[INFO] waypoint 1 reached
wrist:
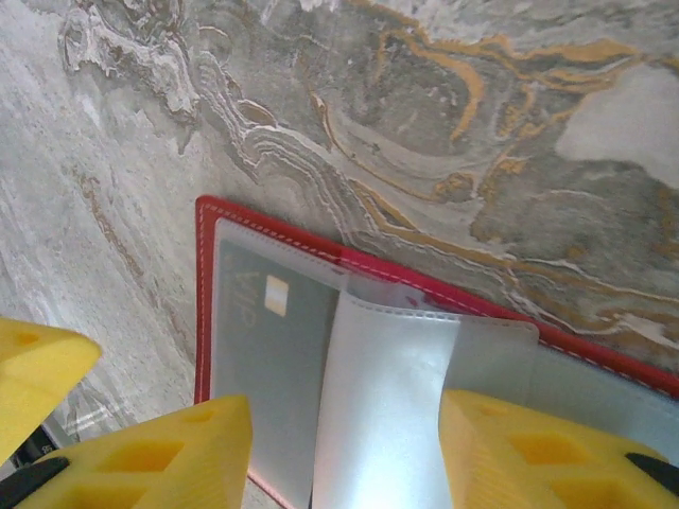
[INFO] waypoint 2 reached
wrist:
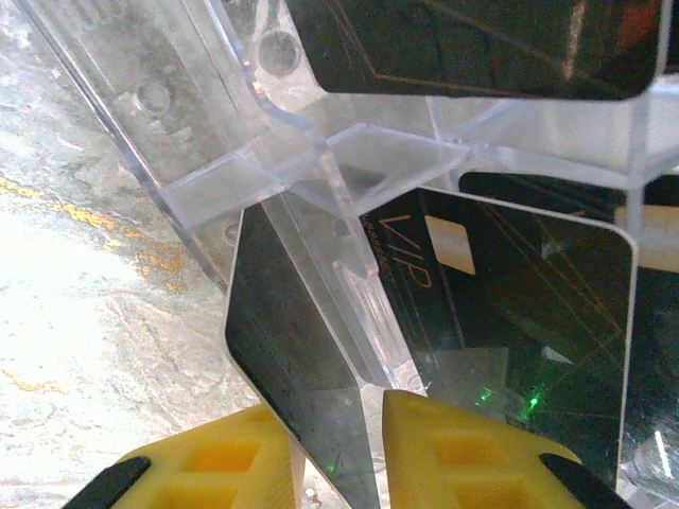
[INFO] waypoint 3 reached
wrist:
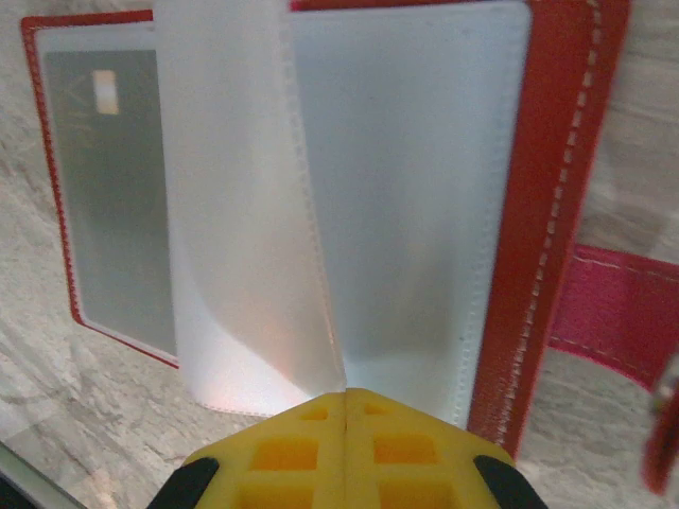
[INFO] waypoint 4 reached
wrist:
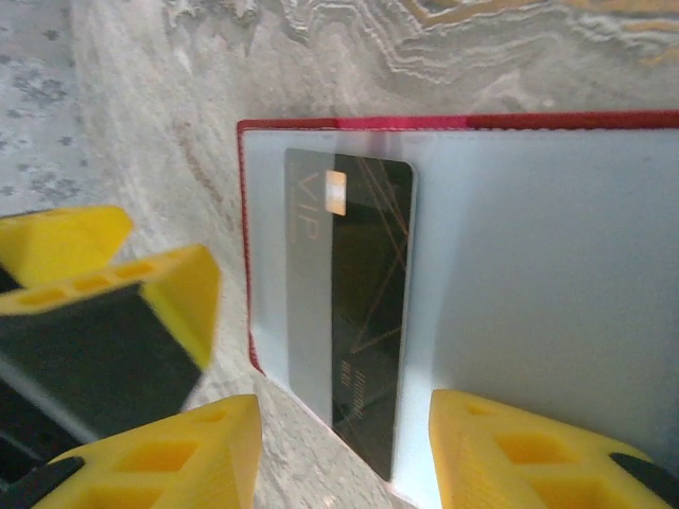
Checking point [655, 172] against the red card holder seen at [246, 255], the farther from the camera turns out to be the red card holder seen at [246, 255].
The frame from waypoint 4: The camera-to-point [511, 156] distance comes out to 8 cm.
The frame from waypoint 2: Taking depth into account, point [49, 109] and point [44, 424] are 9 cm apart.
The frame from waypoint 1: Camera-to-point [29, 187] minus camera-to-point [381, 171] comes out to 15 cm.
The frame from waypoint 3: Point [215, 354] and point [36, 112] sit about 11 cm from each other.
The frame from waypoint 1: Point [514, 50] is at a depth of 8 cm.
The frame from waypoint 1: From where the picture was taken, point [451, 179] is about 9 cm away.
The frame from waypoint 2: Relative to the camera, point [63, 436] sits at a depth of 12 cm.
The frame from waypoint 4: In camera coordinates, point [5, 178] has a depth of 48 cm.
